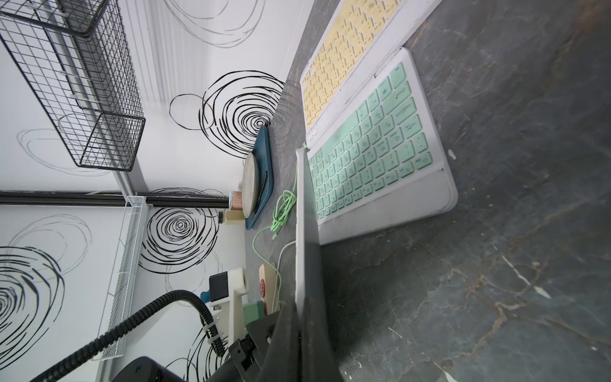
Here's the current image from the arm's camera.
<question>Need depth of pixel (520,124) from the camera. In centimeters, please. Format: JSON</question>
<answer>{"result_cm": 12.4}</answer>
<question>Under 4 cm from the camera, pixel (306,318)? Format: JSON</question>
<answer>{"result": false}</answer>
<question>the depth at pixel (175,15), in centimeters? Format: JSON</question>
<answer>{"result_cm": 41.4}</answer>
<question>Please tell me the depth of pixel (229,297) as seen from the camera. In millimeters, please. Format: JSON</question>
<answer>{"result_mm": 271}</answer>
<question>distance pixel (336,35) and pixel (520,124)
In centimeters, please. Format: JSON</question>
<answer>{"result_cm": 25.6}</answer>
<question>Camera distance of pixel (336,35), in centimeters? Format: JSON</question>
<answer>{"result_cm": 30.2}</answer>
